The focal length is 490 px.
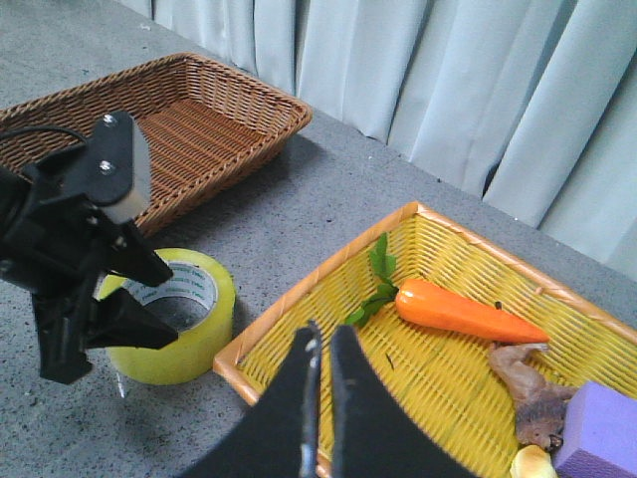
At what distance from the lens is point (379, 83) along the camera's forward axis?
0.669 metres

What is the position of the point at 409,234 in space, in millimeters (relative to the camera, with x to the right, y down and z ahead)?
(91, 6, 510)

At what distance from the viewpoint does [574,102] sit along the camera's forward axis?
51.9 cm

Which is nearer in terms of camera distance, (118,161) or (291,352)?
(291,352)

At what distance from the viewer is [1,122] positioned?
1.724ft

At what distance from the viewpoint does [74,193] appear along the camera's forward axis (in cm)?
27.1

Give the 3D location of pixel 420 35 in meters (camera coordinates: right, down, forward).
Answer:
(0.125, -0.245, 0.622)

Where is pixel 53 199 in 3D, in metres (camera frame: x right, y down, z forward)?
(-0.147, -0.016, 0.269)

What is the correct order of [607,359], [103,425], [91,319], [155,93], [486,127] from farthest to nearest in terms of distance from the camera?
[155,93] > [486,127] > [607,359] > [103,425] > [91,319]

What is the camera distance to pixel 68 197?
27.1 cm

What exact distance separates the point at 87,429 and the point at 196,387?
0.083 meters

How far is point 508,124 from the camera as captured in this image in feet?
1.874

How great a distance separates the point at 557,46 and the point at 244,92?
0.384 m

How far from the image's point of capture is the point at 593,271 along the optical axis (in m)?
0.578

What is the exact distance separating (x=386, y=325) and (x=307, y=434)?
40.2 centimetres

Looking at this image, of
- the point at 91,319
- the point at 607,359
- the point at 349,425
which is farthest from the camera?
the point at 607,359

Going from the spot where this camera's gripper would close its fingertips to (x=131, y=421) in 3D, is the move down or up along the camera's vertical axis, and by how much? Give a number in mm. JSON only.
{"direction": "down", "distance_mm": 115}

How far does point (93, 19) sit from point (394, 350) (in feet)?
2.687

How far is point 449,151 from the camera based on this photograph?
2.079 ft

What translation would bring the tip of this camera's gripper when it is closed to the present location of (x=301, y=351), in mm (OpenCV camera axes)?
(-5, -7, -20)

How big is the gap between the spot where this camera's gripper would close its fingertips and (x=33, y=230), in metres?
0.221

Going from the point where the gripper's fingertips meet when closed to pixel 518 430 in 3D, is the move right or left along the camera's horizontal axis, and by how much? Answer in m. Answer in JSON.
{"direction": "right", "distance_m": 0.153}

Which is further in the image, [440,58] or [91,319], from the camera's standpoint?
[440,58]

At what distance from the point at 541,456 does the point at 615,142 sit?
13.88 inches

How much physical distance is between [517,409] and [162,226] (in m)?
0.376

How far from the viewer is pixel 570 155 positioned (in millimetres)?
557
